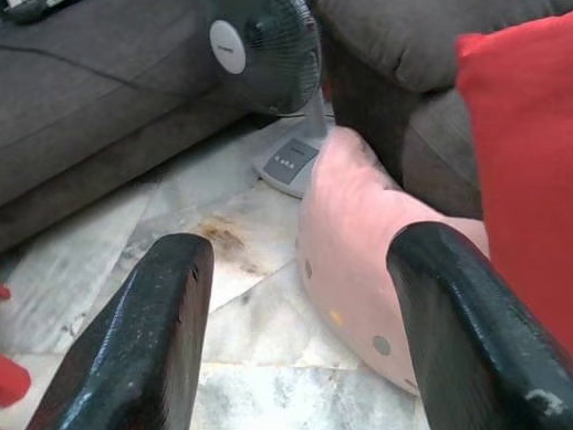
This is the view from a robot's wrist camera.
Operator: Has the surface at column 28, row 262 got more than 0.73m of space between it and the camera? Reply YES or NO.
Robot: YES.
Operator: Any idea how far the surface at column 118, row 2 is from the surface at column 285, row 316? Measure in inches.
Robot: I'd say 30.0in.
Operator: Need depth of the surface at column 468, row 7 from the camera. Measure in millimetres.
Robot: Close to 560mm.
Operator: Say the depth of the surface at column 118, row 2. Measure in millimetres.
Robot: About 977mm.
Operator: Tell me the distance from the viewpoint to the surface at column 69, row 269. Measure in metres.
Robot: That's 1.058m.
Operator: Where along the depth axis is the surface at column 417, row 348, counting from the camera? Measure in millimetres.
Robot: About 94mm from the camera.
